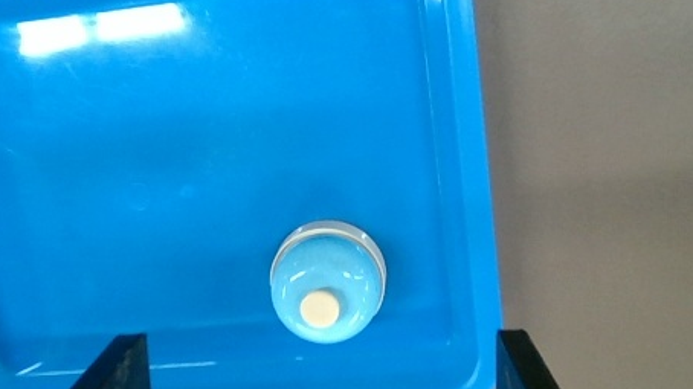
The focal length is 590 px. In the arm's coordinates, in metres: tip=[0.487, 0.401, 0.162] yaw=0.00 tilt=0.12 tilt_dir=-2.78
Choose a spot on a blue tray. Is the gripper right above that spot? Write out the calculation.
Blue tray: pixel (107, 131)
Going straight down, the gripper lands at: (372, 189)
Gap right in the image ≈ -0.149 m
Gap up in the image ≈ 0.031 m
Image right, in the arm's axes = (cos(yaw), sin(yaw)) = (cos(0.00), sin(0.00)) = (1.000, 0.000)
Image up, in the arm's axes = (-sin(yaw), cos(yaw)) = (0.000, 1.000)
Move = gap right * image right + gap up * image up = -0.149 * (1.000, 0.000) + 0.031 * (0.000, 1.000) = (-0.149, 0.031) m
New position = tip + move = (0.487, 0.401) + (-0.149, 0.031) = (0.338, 0.432) m
Length of the move = sqrt((-0.149)^2 + 0.031^2) = 0.152 m
Lined up (within 0.02 m)? 0.152 >= 0.02, so no
